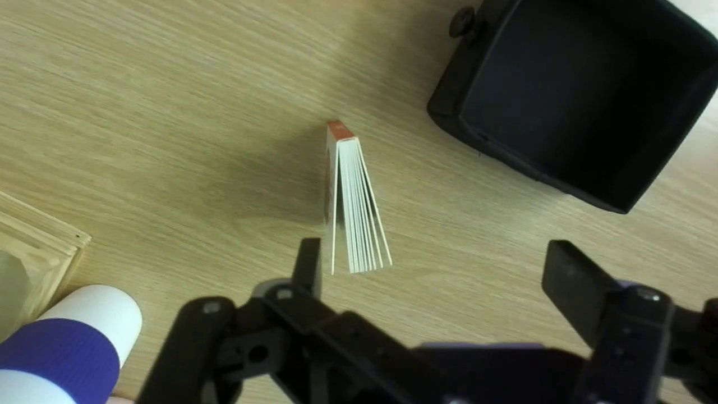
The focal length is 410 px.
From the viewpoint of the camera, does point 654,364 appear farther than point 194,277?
No

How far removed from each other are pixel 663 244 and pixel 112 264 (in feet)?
1.663

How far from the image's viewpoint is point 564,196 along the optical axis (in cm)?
37.5

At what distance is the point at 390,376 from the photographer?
0.077 m

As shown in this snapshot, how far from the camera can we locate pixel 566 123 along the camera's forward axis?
0.352 metres

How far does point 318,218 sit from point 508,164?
168mm

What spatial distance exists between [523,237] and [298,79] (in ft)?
0.802

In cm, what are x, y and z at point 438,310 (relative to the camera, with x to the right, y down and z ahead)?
(7.6, 10.1, 39.3)

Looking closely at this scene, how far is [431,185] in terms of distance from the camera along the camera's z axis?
1.171 feet

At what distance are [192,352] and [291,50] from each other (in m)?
0.268

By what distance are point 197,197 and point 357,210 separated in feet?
0.506

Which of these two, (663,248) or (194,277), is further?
(663,248)

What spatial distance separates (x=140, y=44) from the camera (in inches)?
11.76

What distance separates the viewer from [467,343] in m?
0.408

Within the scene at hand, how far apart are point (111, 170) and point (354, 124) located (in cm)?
19.3

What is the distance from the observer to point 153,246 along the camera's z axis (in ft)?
1.121

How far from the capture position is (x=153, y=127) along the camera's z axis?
0.315m

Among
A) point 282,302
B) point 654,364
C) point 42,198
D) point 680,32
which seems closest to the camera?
point 654,364

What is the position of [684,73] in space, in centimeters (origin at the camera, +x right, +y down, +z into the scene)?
(24.6, -9.9, 31.2)

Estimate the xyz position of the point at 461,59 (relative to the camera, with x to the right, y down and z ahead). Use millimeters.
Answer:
(76, -107, 304)

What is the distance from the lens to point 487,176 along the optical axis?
36.1cm

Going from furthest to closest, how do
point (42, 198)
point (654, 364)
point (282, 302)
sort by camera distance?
1. point (42, 198)
2. point (282, 302)
3. point (654, 364)

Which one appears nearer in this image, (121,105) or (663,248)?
(121,105)
